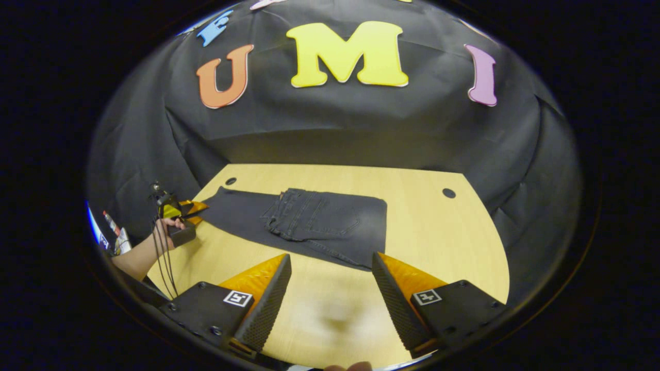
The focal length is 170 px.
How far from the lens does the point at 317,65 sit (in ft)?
1.107

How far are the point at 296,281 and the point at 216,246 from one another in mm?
262

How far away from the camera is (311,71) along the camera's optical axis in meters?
0.353

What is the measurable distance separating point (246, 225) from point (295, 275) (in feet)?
0.724

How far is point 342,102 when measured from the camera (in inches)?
16.54

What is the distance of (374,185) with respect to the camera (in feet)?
1.764

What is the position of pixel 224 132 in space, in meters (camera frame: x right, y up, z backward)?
(-0.430, 0.262, -0.527)

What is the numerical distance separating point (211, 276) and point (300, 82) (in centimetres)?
65.5

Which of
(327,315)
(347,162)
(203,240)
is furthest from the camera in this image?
(347,162)

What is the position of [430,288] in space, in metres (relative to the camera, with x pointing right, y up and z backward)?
(0.066, -0.074, -0.076)

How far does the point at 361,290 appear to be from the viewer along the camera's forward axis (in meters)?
0.271

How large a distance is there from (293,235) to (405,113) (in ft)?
1.639

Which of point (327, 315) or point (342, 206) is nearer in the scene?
point (327, 315)

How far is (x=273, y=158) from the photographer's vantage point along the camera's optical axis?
2.048 feet

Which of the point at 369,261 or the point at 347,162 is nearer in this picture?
the point at 369,261

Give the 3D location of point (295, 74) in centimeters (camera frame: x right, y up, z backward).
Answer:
(-10.5, 38.4, -36.5)

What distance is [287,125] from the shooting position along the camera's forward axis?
496mm

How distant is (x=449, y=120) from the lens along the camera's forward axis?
40.5 centimetres

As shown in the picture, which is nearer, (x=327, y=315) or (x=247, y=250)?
(x=327, y=315)

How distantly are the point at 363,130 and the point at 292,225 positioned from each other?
0.384 metres

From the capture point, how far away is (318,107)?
1.447 ft

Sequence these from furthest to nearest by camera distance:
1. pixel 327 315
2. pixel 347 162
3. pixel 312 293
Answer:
pixel 347 162
pixel 312 293
pixel 327 315

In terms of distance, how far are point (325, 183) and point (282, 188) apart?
0.149m
